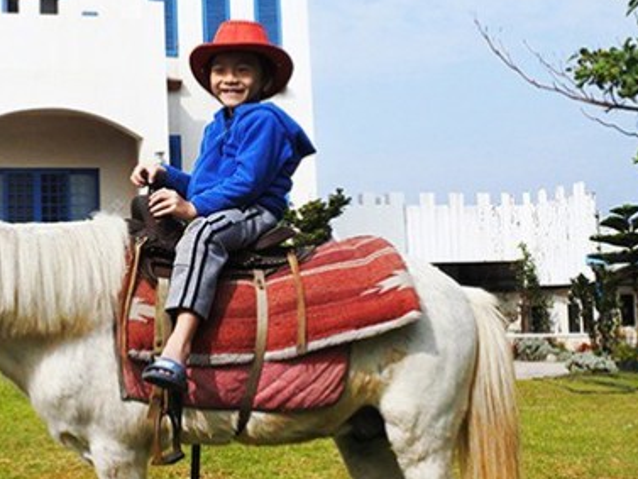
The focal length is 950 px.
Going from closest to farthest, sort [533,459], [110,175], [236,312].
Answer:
1. [236,312]
2. [533,459]
3. [110,175]

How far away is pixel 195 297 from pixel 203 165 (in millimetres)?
581

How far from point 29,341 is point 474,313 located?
1536 millimetres

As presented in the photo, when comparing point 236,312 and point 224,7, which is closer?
point 236,312

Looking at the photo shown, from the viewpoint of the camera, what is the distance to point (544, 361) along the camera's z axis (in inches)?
670

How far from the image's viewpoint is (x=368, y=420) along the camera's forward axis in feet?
11.1

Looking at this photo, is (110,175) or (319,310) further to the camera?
(110,175)

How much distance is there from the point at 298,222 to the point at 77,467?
368 inches

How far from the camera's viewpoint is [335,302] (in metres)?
3.12

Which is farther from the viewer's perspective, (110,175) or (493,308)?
(110,175)

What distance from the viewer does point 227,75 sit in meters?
3.29

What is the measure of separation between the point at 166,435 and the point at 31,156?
13.6 meters

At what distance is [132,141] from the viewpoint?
16290mm

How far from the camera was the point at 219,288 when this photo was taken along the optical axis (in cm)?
309

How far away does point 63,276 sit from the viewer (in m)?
2.94

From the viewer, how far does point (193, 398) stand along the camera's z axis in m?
3.02

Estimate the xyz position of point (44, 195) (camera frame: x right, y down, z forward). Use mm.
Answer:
(-4666, -748, 15756)

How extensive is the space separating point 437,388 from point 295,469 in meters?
3.69

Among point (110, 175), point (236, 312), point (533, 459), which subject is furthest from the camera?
point (110, 175)

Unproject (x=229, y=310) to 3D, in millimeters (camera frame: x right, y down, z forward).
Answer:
(-291, 230, 3064)

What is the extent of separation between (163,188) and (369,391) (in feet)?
3.18

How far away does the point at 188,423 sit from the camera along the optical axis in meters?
3.05

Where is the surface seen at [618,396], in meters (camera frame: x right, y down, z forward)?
(3.50, 1.85, 11.76)
